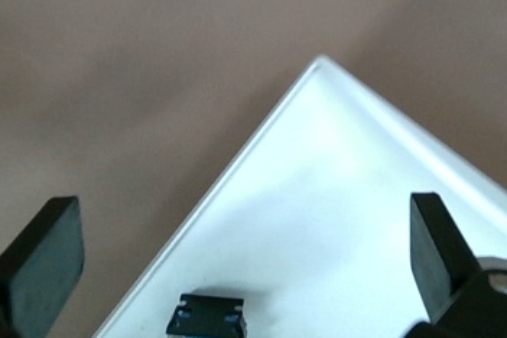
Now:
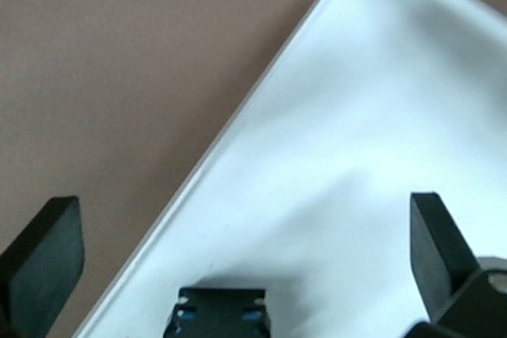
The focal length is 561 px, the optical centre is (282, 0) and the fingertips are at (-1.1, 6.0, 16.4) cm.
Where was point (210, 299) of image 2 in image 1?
[202, 304]
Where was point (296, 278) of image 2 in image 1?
[267, 292]
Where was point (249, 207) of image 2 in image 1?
[234, 238]
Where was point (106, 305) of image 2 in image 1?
[127, 303]
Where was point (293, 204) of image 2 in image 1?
[266, 239]
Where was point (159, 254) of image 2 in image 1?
[168, 267]
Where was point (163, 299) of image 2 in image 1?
[169, 301]
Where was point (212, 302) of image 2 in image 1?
[203, 306]
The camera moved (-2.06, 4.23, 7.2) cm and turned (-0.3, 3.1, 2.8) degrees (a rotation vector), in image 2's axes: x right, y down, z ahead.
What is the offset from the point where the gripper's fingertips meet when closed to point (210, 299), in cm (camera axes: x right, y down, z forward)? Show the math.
Same point in image 1: (202, 304)
Lens distortion: small
With the camera's turn undone = (202, 304) rotated by (0.3, -3.1, -2.8) degrees = (186, 307)
Shift in x = 186 - 210 = -24 px
Pixels from centre = 186 - 282 = -96 px
Depth = (focal length * move right - pixels from centre * move ahead) / shift = (561 * (-2.06) - (-96) * 7.2) / (-24) = (-1155.66 - (-691.2)) / (-24) = -464.46 / (-24) = 19.4 cm
Right of the camera = (x - centre x) * depth / focal length = (210 - 282) * 19.4 / 561 = -2.5 cm
Down from the camera = (y - centre y) * depth / focal length = (299 - 0) * 19.4 / 561 = 10.3 cm
Offset = (right, down, depth) - fingertips = (-2.5, 10.3, 19.4) - (-1.1, 6.0, 16.4) = (-1.4, 4.3, 3.0) cm
Between the fingers? no
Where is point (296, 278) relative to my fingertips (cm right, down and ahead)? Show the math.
Same point in image 1: (267, 292)
Lens distortion: small
With the camera's turn undone = (267, 292) rotated by (0.3, -3.1, -2.8) degrees = (251, 290)
Shift in x = 251 - 296 = -45 px
Pixels from centre = 251 - 282 = -31 px
Depth = (focal length * move right - pixels from centre * move ahead) / shift = (561 * (-2.06) - (-31) * 7.2) / (-45) = (-1155.66 - (-223.2)) / (-45) = -932.46 / (-45) = 20.7 cm
Right of the camera = (x - centre x) * depth / focal length = (296 - 282) * 20.7 / 561 = 0.5 cm
Down from the camera = (y - centre y) * depth / focal length = (278 - 0) * 20.7 / 561 = 10.3 cm
Offset = (right, down, depth) - fingertips = (0.5, 10.3, 20.7) - (-1.1, 6.0, 16.4) = (1.6, 4.3, 4.3) cm
Between the fingers? no
